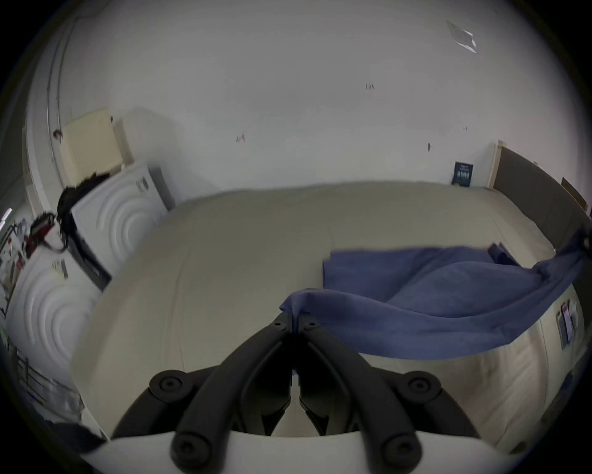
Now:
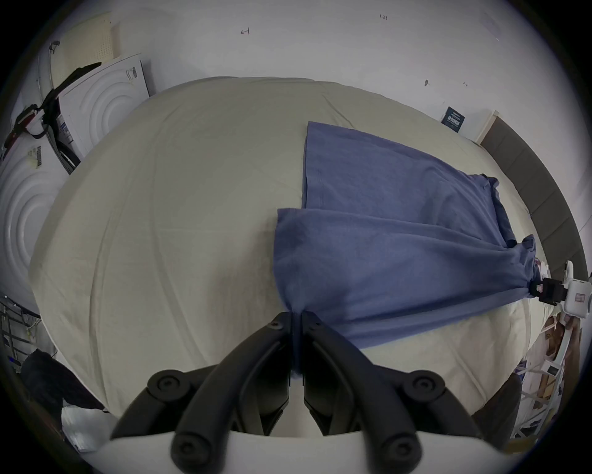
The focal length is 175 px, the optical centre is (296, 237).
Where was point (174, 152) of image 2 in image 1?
[187, 325]
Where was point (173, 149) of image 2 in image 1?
[185, 319]
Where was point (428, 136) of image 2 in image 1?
[435, 229]
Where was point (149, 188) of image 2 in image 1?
[176, 364]
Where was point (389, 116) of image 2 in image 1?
[392, 221]
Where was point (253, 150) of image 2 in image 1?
hidden
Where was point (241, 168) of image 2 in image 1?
hidden
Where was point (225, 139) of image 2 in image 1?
[228, 318]
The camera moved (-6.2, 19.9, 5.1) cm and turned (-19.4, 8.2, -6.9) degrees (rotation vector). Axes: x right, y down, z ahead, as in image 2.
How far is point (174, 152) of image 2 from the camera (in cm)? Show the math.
In image 1: (187, 325)
Lens distortion: too large to triangulate
Depth by eye: about 23.4 cm
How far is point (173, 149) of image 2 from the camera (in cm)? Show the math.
In image 1: (185, 319)
Lens distortion: too large to triangulate
Depth by eye: about 23.9 cm
